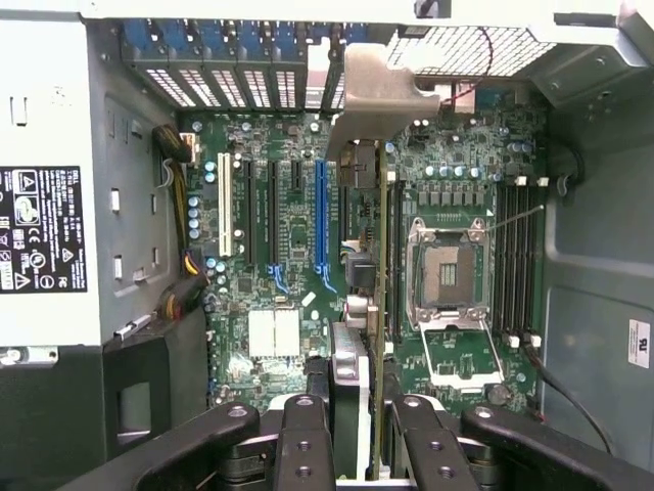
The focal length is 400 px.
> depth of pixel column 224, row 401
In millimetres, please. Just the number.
361
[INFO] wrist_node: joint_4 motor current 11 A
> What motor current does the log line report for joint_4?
11 A
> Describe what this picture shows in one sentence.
A black gripper holds a circuit card with a metal bracket over a green motherboard inside an open desktop computer.
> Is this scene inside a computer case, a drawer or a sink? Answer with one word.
Case
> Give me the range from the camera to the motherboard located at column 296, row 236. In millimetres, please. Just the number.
356
